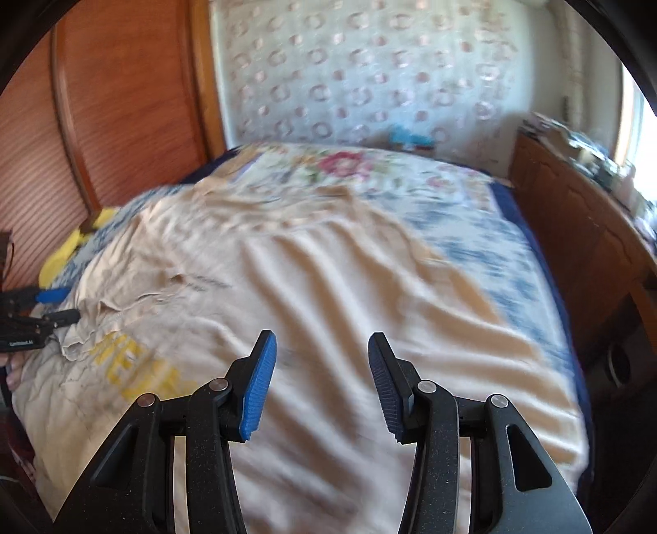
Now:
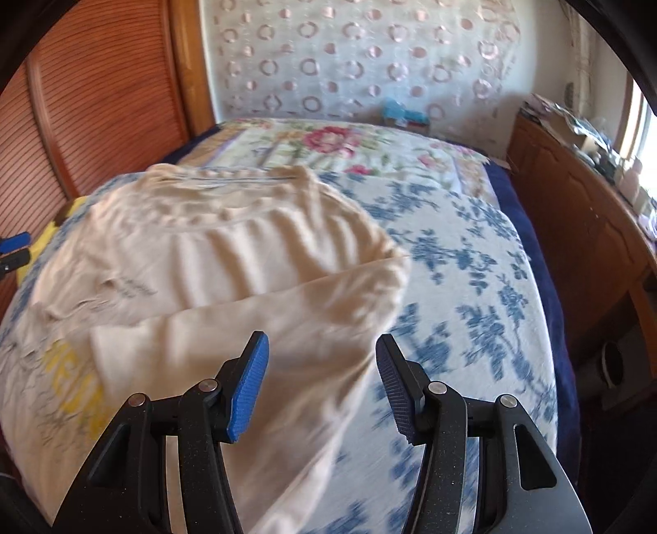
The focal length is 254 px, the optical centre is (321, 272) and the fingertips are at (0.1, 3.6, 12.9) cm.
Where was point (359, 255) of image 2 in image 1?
[409, 256]
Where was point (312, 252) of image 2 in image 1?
[372, 254]
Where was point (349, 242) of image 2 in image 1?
[399, 247]
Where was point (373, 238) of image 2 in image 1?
[417, 244]
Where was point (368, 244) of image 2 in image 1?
[414, 248]
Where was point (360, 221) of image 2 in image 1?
[404, 230]
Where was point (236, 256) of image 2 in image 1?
[307, 258]
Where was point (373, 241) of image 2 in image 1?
[418, 246]
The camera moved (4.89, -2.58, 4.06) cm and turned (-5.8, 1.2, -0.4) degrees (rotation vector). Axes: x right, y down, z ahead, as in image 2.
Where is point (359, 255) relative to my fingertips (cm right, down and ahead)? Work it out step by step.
Match in image 1: (409, 256)
Lens distortion: too large to triangulate
Estimated depth ~ 18.1 cm
Right of the camera = (x - centre x) * depth / focal length = (359 - 321) * 18.1 / 254 = 2.7 cm
Down from the camera = (y - centre y) * depth / focal length = (255 - 272) * 18.1 / 254 = -1.2 cm
Offset = (right, down, depth) - fingertips = (2.7, -1.2, 18.1) - (0.1, 3.6, 12.9) = (2.6, -4.8, 5.2) cm
Between the fingers? no
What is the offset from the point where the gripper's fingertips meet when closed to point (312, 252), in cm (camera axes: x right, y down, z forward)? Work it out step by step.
Match in image 1: (372, 254)
Lens distortion: small
Without the rotation = (372, 254) rotated by (5.8, -1.2, 0.4) degrees = (367, 228)
Shift in x = 367 - 312 = 55 px
Pixels from centre = 367 - 321 = 46 px
Depth = (focal length * move right - pixels from centre * move ahead) / shift = (254 * 4.89 - 46 * 4.06) / 55 = (1242.06 - 186.76) / 55 = 1055.3 / 55 = 19.2 cm
Right of the camera = (x - centre x) * depth / focal length = (312 - 321) * 19.2 / 254 = -0.7 cm
Down from the camera = (y - centre y) * depth / focal length = (252 - 272) * 19.2 / 254 = -1.5 cm
Offset = (right, down, depth) - fingertips = (-0.7, -1.5, 19.2) - (0.1, 3.6, 12.9) = (-0.8, -5.1, 6.3) cm
Between the fingers? no
